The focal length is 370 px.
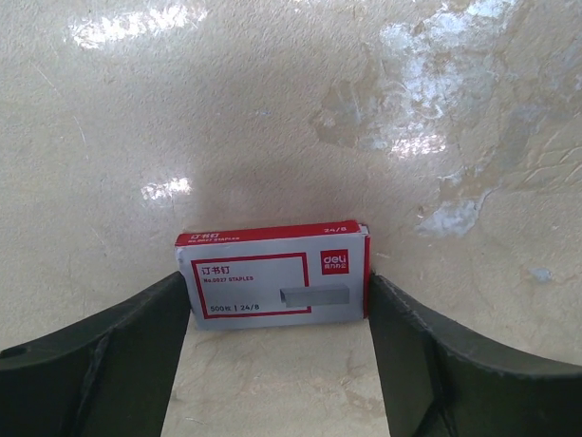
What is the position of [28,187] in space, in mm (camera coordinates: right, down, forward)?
(-98, -11, 139)

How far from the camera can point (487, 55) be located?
0.116 metres

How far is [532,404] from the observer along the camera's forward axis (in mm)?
47

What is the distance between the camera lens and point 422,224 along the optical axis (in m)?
0.140

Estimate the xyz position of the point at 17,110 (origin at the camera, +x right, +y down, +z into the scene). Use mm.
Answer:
(-94, -37, 128)

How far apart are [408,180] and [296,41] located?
61 millimetres

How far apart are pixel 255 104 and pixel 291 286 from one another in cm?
6.7

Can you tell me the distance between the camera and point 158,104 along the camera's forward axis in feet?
0.411

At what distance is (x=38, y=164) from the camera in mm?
135

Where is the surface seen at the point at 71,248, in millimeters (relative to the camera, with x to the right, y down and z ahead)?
(-88, 12, 149)

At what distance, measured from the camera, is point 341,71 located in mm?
119

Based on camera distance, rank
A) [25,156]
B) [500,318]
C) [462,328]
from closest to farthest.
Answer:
[462,328]
[25,156]
[500,318]

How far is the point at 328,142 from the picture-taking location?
0.422ft

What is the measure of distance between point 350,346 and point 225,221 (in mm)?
79

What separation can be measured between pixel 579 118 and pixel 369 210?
77 millimetres

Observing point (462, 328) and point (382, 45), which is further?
point (382, 45)

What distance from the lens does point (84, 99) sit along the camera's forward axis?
125 millimetres

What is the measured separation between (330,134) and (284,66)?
0.088 feet

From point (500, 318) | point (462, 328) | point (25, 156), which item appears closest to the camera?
point (462, 328)

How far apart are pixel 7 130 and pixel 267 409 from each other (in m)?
0.162

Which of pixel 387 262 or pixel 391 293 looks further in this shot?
pixel 387 262

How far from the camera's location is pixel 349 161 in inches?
5.16

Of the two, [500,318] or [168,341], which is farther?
[500,318]
